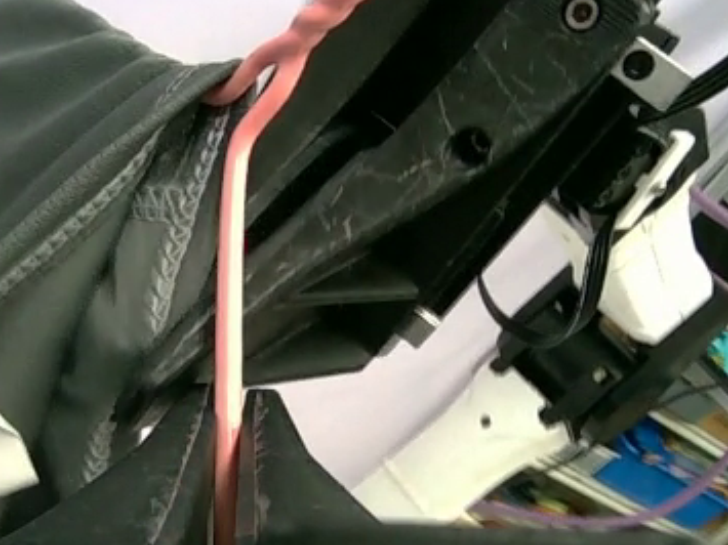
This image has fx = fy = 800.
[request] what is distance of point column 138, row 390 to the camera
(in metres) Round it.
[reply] 0.14
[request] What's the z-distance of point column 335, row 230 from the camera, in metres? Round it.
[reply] 0.14
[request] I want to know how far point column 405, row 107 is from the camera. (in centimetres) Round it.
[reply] 16
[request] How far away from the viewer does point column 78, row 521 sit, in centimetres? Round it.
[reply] 8
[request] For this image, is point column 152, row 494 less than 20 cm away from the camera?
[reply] Yes
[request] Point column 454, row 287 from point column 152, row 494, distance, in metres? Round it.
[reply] 0.11
